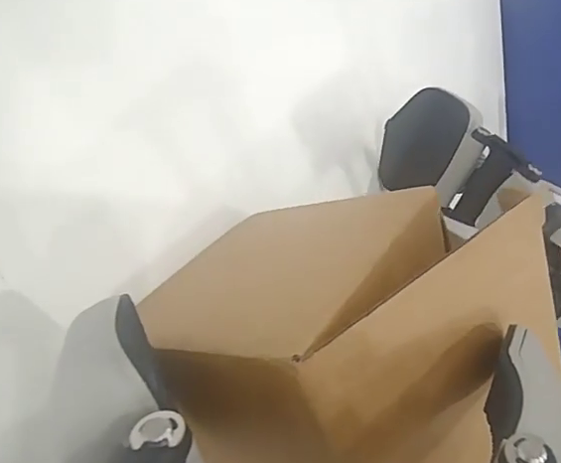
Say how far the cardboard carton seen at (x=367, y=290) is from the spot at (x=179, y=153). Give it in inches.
That's roughly 3.7 in.
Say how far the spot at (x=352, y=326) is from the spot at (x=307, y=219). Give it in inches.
That's roughly 3.0 in.
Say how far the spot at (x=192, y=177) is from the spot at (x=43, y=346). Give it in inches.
That's roughly 3.0 in.
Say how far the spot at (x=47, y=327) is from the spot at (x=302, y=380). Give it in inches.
That's roughly 3.2 in.
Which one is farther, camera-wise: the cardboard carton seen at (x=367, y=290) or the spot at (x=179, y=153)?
The spot at (x=179, y=153), it's more distant.
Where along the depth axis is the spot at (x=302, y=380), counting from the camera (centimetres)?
The depth is 9.0 cm.
